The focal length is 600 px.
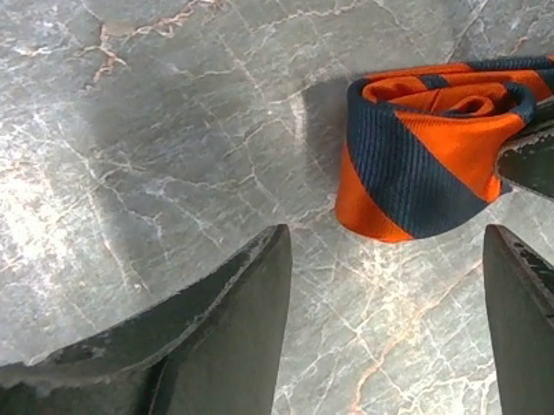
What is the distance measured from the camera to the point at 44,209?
0.157 m

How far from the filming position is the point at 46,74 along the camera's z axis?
0.495ft

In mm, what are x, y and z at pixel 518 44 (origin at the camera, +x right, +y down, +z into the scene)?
(75, -51, 173)

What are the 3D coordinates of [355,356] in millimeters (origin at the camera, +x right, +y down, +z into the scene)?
(24, 45, 183)

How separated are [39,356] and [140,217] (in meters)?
0.042

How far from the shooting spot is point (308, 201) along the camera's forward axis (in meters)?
0.170

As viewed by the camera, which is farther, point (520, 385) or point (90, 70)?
point (90, 70)

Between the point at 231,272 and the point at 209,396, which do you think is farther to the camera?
the point at 231,272

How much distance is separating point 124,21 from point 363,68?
6.3 centimetres

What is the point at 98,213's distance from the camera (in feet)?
0.524

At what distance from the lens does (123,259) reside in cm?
16.3

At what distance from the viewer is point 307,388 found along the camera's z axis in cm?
18.2

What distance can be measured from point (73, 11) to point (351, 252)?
9.5 centimetres

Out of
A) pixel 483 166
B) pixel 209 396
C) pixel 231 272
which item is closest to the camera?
pixel 209 396

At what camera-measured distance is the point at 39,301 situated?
0.531 ft

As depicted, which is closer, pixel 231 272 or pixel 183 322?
pixel 183 322

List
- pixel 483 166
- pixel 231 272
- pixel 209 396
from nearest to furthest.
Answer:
1. pixel 209 396
2. pixel 231 272
3. pixel 483 166

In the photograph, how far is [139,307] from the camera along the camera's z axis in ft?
0.547

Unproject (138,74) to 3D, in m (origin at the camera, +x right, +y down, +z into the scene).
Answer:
(-0.033, -0.033, 0.154)

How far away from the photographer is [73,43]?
0.150 m

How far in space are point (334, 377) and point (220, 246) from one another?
0.177 ft

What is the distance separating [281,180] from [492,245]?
0.206 feet

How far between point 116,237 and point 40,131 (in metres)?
0.031
